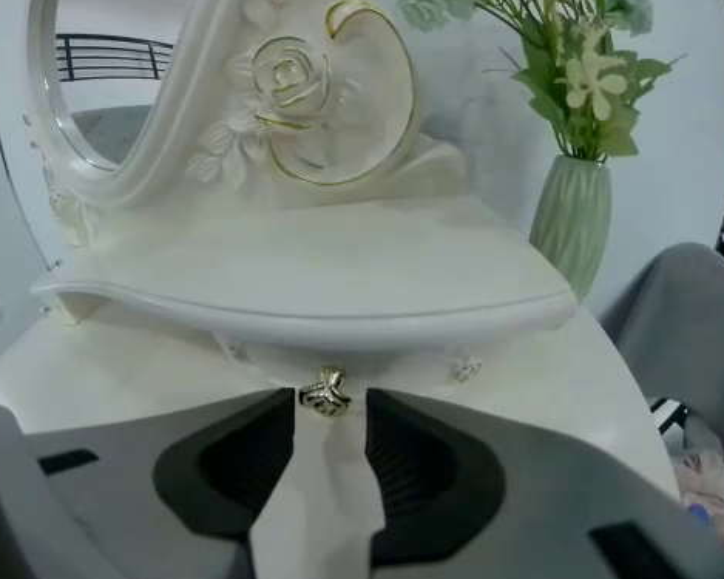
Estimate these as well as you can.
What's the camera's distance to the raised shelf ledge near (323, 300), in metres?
Roughly 0.082 metres from the viewpoint.
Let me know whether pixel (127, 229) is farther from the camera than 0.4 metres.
no
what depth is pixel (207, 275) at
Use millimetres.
Maybe 103 millimetres.
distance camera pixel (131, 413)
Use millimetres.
121 millimetres from the camera.
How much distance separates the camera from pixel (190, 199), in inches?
Around 7.5 inches.
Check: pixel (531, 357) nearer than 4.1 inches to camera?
no
